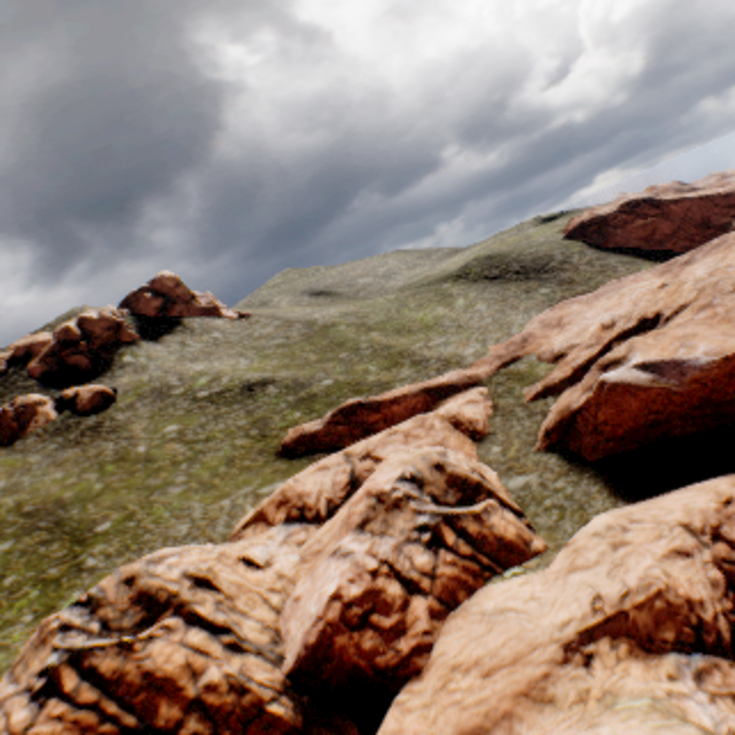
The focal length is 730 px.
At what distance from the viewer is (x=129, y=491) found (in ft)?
204

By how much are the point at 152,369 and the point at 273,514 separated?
3706 cm

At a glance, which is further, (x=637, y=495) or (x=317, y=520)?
(x=317, y=520)

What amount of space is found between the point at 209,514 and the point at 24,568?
40.6ft

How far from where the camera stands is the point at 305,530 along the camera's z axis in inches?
1948

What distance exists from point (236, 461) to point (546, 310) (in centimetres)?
3363

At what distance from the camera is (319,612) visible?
122 ft

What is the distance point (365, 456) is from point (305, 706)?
20.0 meters

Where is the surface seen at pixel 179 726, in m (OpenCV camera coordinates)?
(-7.63, 14.66, 35.25)

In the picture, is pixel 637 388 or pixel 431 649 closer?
pixel 431 649

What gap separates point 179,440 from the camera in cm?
6877

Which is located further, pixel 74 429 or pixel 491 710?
pixel 74 429

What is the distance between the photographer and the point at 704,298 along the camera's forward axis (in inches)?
2101

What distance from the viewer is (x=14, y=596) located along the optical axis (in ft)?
173

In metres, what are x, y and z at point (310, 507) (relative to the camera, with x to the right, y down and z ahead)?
(-3.42, 8.57, 50.47)

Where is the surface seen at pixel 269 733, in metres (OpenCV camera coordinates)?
(-3.92, 15.17, 35.37)

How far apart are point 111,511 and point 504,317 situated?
4130 cm

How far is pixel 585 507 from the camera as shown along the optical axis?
45517 millimetres

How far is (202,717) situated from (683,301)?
1648 inches

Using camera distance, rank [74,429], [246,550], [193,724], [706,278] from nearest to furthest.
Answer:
[193,724], [246,550], [706,278], [74,429]

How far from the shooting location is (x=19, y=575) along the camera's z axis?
180 feet

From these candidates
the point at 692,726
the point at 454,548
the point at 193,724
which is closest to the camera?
the point at 692,726

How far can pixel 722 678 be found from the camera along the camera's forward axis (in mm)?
30917
